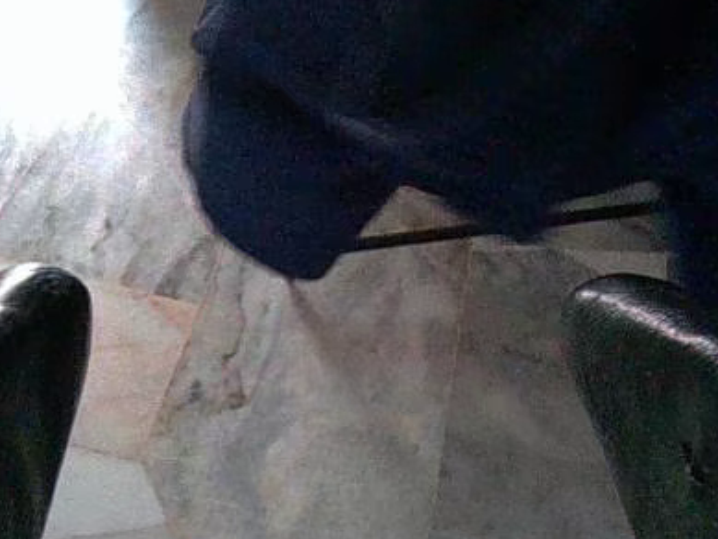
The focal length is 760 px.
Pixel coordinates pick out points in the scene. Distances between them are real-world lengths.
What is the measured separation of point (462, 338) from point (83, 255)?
45.9 cm

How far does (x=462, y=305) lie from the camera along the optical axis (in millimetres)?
895

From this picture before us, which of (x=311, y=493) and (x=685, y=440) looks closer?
(x=685, y=440)

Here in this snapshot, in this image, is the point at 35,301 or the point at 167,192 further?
the point at 167,192

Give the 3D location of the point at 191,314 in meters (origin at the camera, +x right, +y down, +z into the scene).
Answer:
(-0.193, 0.052, 0.848)

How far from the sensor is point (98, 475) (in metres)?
0.730

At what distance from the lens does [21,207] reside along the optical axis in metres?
0.919

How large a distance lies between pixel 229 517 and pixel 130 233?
1.238ft

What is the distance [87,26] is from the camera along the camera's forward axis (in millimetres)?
1158

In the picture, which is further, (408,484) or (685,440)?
(408,484)

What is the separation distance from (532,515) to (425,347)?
20.7 cm

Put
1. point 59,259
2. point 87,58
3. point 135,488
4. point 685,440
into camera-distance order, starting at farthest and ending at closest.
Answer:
point 87,58, point 59,259, point 135,488, point 685,440

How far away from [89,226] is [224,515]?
40.6cm

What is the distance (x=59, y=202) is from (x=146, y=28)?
15.14 inches

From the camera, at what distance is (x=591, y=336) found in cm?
9.8

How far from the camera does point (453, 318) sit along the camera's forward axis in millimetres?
883

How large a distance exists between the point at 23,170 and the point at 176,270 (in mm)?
273

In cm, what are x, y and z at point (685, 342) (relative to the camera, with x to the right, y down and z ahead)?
(3.3, 0.7, 8.0)

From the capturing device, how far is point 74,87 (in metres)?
1.066

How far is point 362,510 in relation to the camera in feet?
2.418

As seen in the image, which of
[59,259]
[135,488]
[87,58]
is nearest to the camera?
[135,488]

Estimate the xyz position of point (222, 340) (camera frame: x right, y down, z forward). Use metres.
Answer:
(-0.154, 0.080, 0.832)

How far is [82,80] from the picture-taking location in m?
1.076
